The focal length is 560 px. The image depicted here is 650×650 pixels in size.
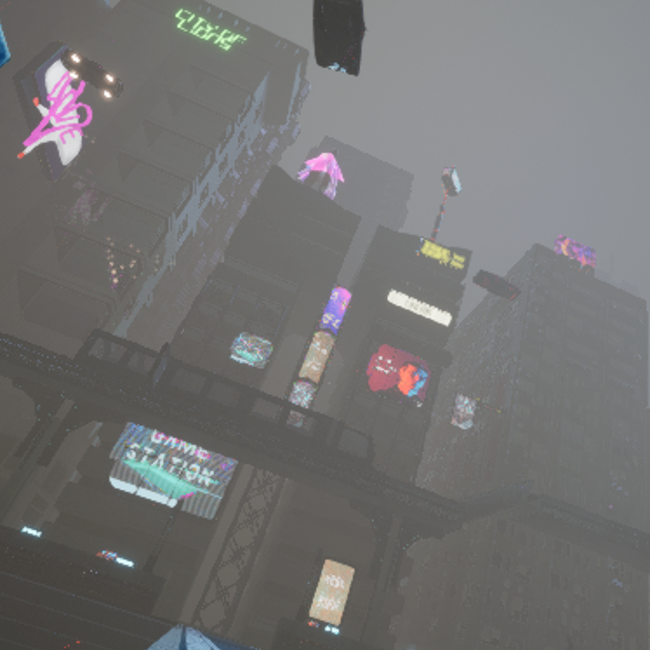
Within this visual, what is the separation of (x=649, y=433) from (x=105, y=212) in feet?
219

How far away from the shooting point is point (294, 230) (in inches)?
2501

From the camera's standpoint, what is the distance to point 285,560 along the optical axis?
158 feet

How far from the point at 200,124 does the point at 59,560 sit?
53.8 meters

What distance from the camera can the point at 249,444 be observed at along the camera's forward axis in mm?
41848

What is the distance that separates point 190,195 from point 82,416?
3497 centimetres

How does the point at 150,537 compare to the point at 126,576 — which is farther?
the point at 150,537

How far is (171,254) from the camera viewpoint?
72.5m

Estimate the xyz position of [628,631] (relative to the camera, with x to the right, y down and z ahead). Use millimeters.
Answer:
(28106, 28184, 49778)

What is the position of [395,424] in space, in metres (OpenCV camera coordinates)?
(7.16, 9.58, 54.60)

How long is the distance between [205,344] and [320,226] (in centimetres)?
1949

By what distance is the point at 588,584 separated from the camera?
52455mm

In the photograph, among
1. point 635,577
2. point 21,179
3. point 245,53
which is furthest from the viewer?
point 245,53

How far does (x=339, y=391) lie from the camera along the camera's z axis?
6619 centimetres

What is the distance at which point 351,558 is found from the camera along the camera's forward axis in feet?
164

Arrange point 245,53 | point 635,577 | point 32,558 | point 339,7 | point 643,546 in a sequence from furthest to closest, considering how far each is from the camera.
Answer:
point 245,53
point 635,577
point 643,546
point 32,558
point 339,7

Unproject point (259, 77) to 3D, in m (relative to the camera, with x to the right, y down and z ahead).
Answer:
(-8.78, -35.02, 78.01)

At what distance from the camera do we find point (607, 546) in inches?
1792

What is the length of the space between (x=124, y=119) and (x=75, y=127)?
8.44 meters

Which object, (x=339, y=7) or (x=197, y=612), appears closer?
(x=339, y=7)

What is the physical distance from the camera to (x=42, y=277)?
59508 millimetres

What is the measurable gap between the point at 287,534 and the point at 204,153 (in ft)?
152

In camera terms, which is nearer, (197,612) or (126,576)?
(126,576)
